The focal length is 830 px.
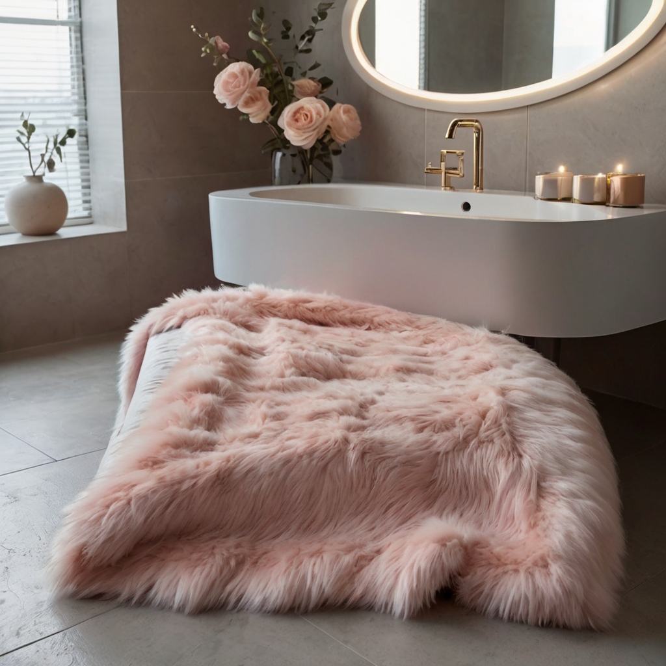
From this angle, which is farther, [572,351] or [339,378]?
[572,351]

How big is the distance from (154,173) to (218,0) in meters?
0.84

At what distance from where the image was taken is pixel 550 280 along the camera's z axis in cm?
216

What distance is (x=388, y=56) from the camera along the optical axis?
11.0 ft

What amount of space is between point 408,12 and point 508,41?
1.67 feet

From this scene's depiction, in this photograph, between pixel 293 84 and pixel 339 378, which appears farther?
pixel 293 84

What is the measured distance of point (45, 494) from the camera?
1946 mm

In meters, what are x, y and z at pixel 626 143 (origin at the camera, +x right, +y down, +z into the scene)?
(0.92, -0.60, 2.60)

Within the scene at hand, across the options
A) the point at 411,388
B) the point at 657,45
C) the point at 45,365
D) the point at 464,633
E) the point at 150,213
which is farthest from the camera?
the point at 150,213

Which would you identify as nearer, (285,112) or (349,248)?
(349,248)

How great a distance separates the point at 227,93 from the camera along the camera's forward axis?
3.27 m

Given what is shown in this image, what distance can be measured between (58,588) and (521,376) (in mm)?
1035

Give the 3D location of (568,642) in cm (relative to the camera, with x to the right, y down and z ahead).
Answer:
(38, 50, 133)

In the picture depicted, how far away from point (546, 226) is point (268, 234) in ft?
3.36

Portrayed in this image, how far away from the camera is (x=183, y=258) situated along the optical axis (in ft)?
12.5

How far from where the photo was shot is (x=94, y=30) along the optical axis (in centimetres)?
356

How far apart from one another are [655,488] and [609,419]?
54 centimetres

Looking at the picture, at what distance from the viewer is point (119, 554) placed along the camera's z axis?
4.78 ft

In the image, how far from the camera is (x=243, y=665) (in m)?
1.28

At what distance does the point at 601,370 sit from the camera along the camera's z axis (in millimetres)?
2750

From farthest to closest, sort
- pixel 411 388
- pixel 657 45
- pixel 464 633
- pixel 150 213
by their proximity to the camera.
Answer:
pixel 150 213, pixel 657 45, pixel 411 388, pixel 464 633

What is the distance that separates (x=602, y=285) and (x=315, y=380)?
82 cm

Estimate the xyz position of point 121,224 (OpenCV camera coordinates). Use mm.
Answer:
(-928, -475, 3627)
